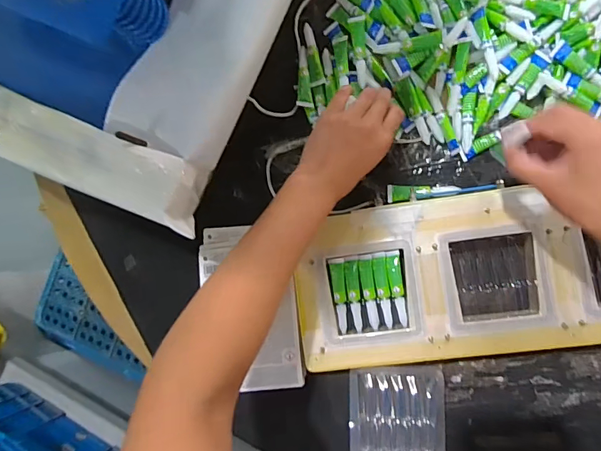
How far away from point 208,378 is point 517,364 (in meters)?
0.339

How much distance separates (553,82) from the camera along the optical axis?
1.378ft

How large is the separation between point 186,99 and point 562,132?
1.026 feet

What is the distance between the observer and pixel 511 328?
1.354ft

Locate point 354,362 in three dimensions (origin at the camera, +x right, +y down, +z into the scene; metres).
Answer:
(0.061, 0.150, 0.450)

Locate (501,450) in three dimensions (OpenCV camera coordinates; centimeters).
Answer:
(22.8, 25.4, 44.2)

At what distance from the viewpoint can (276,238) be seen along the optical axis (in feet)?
1.215

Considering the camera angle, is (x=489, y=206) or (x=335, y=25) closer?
(x=489, y=206)

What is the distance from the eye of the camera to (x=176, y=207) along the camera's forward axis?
0.383m

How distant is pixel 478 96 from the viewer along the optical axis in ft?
1.468

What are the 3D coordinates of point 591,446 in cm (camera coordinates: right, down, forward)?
(31.5, 23.9, 41.2)

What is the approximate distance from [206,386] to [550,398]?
1.222 feet

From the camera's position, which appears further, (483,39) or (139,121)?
(483,39)

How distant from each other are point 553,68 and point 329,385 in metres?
0.444

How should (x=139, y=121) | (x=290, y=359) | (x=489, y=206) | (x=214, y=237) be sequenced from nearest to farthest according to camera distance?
(x=139, y=121)
(x=489, y=206)
(x=290, y=359)
(x=214, y=237)

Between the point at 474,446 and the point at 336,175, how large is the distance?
1.126ft

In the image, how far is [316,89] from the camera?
0.498 meters

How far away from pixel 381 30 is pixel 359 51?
0.035 metres

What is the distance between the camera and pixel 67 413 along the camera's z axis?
797 mm

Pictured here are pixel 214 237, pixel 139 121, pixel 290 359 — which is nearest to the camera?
pixel 139 121

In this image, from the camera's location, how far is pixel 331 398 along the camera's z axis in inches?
19.50

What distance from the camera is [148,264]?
0.562 meters

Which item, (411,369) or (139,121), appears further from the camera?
(411,369)
